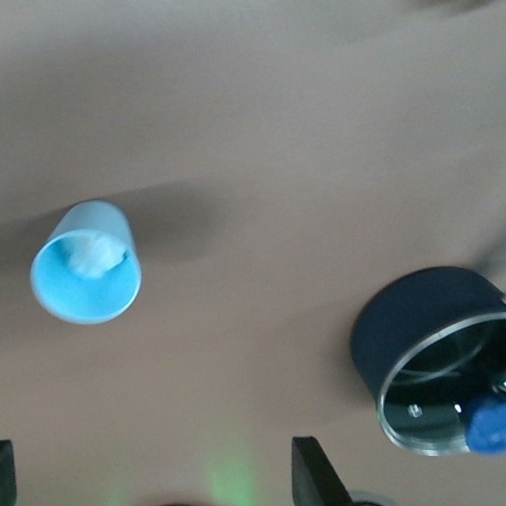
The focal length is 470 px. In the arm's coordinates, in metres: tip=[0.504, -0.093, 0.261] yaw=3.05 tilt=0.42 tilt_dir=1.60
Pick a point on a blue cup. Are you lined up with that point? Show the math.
Blue cup: pixel (87, 276)
Going straight down, the gripper lands at: (151, 183)
Offset right in the picture ≈ -0.058 m
Offset up in the picture ≈ -0.070 m
Picture right, in the arm's axes = (cos(yaw), sin(yaw)) = (cos(3.05), sin(3.05)) = (-0.996, 0.091)
Picture up, in the arm's axes = (-sin(yaw), cos(yaw)) = (-0.091, -0.996)
Move = offset right × picture right + offset up × picture up = -0.058 × (-0.996, 0.091) + (-0.070) × (-0.091, -0.996) = (0.064, 0.064) m
Goal = tip + move = (0.504, -0.093) + (0.064, 0.064) = (0.568, -0.029) m
Distance to move = √(0.064² + 0.064²) = 0.091 m
Lined up (within 0.02 m)? 0.091 ≥ 0.02, so no
